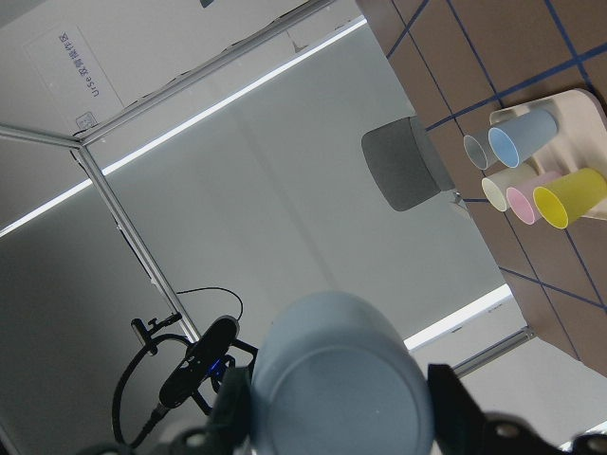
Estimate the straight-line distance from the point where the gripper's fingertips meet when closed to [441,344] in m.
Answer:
2.308

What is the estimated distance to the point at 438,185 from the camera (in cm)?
198.9

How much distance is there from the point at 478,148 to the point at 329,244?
1451 millimetres

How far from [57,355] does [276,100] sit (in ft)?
5.769

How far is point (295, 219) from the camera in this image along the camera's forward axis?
2.253 metres

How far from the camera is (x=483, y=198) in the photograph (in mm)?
1180

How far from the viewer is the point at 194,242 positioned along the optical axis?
226.3 cm

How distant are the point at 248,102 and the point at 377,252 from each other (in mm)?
1008

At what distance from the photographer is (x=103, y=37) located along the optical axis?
2264 mm

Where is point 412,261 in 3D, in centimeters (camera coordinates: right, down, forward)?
(53.3, 18.9, 227.1)

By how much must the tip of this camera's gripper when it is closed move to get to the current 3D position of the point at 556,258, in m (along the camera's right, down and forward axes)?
(0.534, 0.014, 0.805)

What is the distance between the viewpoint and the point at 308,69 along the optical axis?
219.3 centimetres

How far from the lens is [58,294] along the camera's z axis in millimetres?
2275

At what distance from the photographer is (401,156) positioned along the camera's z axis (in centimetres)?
200.0

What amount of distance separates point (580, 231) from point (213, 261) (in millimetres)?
1776

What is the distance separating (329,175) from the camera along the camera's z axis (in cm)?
223.3

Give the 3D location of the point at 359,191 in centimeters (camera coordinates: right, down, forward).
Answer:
(25.9, -16.7, 224.0)

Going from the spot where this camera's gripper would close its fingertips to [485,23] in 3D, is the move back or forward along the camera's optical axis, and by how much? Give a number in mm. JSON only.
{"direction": "forward", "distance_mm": 583}

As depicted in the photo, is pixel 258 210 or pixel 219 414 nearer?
pixel 219 414

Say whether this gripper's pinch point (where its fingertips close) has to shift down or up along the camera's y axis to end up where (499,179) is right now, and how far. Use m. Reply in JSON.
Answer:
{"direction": "up", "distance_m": 0.147}

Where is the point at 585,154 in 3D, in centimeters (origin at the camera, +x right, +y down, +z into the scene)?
(43.0, -11.0, 67.9)

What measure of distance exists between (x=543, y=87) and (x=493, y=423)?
71.6 cm

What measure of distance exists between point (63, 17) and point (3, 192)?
95.2cm

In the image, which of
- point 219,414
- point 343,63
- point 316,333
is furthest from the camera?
point 343,63

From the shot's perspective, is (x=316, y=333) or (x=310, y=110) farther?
(x=310, y=110)

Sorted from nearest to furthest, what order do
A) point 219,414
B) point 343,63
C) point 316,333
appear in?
1. point 219,414
2. point 316,333
3. point 343,63

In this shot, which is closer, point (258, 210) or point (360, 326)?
point (360, 326)
